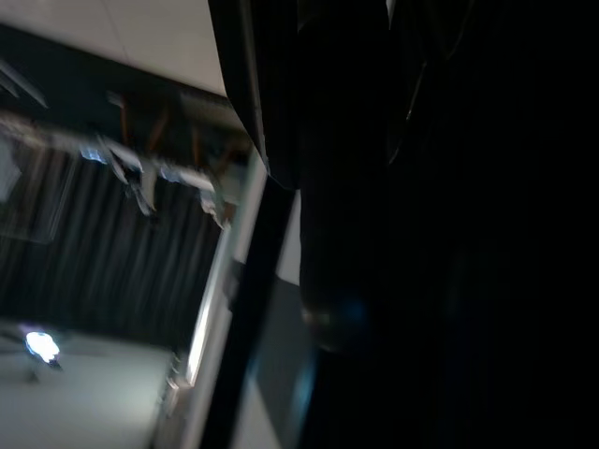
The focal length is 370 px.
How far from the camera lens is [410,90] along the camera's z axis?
7.0 cm
